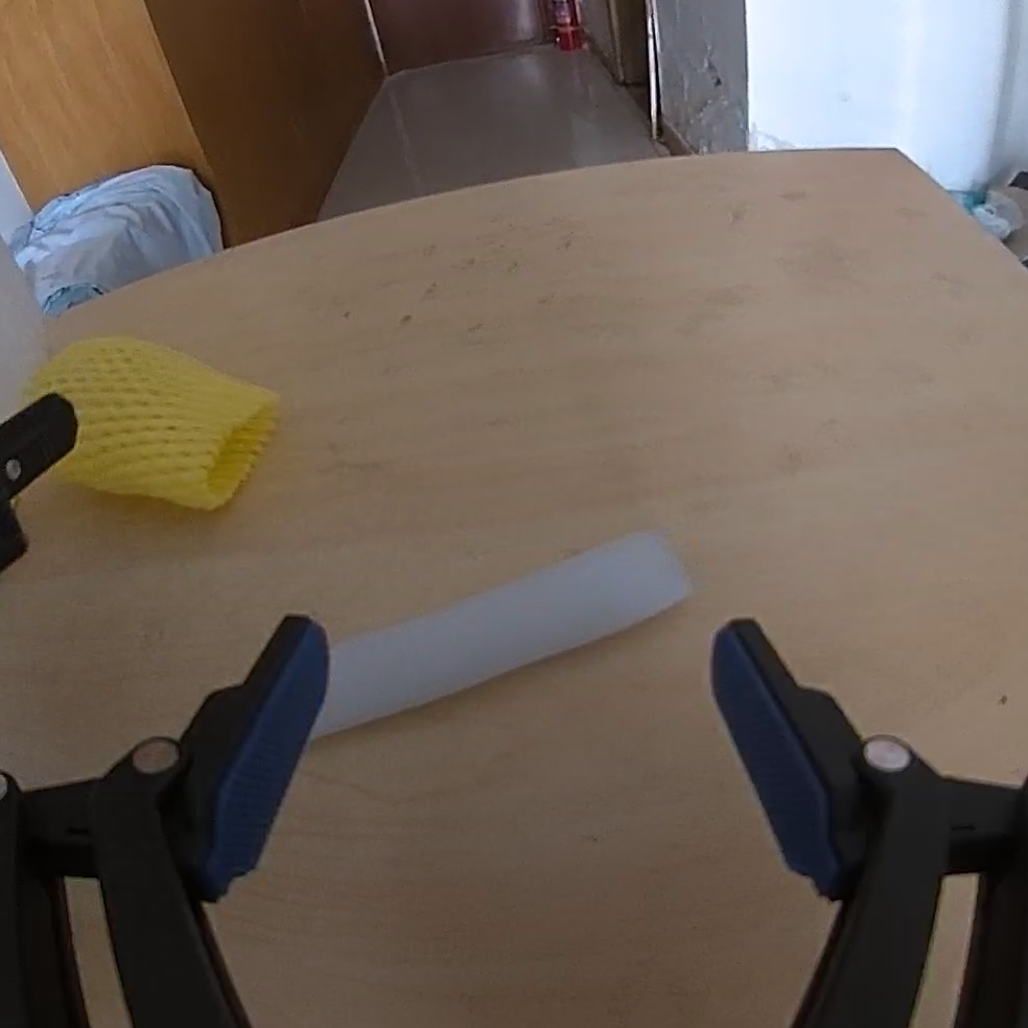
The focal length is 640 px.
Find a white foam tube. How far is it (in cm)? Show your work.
Position in the image: (612, 588)
Opposite edges: (478, 594), (507, 672)
Size in the image = √((507 - 478)² + (672 - 594)²) = 83 px
True size ≈ 2.1 cm
Depth = focal length · true size / size in the image = 640 · 2.1 / 83 = 16.2 cm
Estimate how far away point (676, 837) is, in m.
0.118
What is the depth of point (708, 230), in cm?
26.3
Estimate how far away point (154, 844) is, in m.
0.054
